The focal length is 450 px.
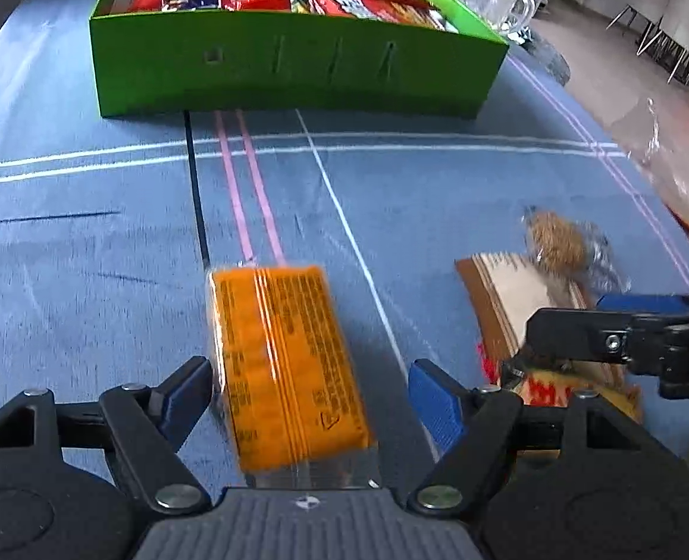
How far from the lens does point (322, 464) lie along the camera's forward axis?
0.507ft

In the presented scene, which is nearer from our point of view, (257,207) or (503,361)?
(503,361)

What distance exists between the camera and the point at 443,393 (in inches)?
4.44

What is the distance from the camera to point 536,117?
360 mm

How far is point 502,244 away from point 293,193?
12.2 centimetres

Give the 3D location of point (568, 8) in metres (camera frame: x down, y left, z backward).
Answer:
(-2.464, -2.154, -3.198)

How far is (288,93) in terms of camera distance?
264 mm

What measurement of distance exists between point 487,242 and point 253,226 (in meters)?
0.129

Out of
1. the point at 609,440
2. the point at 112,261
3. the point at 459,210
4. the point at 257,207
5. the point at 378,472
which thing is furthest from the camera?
the point at 459,210

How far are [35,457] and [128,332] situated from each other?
112 mm

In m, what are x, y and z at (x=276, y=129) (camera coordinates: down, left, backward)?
(-0.091, 0.040, -0.258)

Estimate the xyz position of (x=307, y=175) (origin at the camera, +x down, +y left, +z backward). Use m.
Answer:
(-0.057, 0.020, -0.240)

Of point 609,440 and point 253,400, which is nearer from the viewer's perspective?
point 609,440

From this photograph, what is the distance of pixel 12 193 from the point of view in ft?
0.604

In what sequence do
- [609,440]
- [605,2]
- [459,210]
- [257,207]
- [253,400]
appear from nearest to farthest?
[609,440]
[253,400]
[257,207]
[459,210]
[605,2]

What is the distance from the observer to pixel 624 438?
0.074 metres

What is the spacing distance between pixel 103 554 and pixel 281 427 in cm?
8.1

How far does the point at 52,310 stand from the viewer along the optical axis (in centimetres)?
15.8

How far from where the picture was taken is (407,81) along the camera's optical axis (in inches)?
11.05

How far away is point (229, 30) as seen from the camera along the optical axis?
0.215m

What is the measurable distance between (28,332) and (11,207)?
7.8cm

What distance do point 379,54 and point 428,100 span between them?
5.9 cm

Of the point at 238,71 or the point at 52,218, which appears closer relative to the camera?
the point at 52,218
